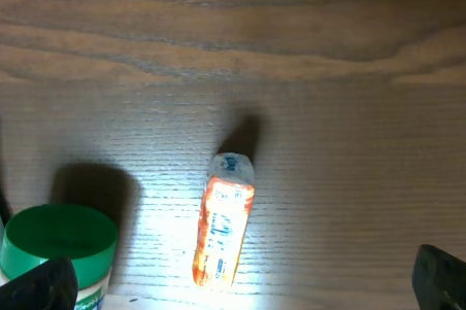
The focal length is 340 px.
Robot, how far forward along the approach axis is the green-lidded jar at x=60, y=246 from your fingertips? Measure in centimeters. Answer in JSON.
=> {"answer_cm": 8.6}
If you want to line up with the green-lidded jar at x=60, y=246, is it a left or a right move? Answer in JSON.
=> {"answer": "left"}
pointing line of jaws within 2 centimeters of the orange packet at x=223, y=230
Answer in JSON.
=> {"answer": false}
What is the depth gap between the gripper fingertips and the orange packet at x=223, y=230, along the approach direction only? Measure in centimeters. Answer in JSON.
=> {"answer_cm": 8.5}
